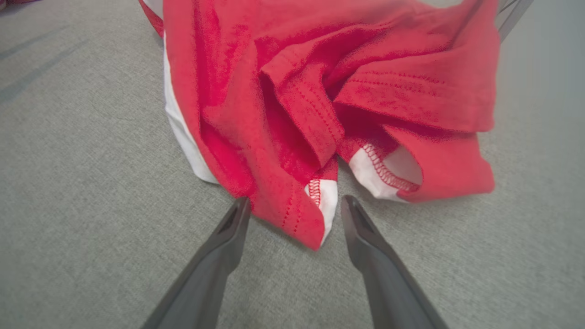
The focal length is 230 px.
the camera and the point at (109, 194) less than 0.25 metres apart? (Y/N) Y.
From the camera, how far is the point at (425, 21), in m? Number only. 0.113
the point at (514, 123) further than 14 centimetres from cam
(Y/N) Y.
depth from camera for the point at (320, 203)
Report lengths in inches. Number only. 4.7
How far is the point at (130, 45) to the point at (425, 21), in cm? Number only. 23.8
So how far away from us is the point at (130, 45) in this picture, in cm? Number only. 20.1
